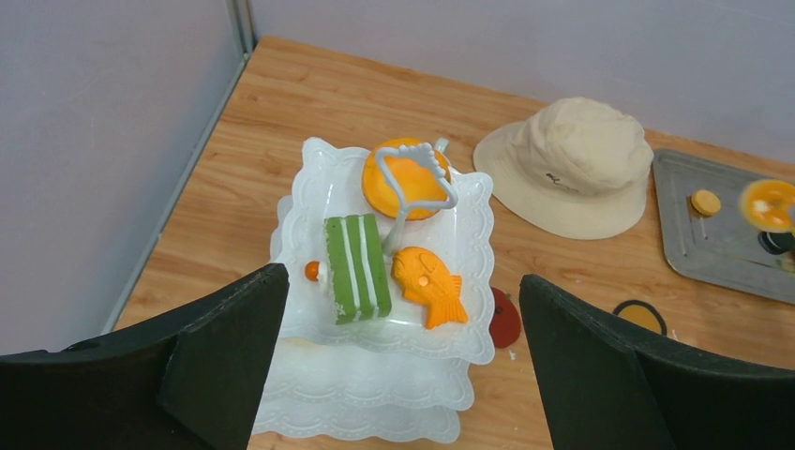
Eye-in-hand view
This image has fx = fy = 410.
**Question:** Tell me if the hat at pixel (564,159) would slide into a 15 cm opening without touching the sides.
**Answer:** no

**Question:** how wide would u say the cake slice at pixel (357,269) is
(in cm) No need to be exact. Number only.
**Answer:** 3

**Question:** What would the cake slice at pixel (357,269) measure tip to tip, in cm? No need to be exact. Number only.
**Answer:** 7

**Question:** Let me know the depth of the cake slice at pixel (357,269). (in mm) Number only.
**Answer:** 245

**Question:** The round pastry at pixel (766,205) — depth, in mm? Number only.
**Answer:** 493

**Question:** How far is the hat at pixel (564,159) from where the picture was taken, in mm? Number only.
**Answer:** 559

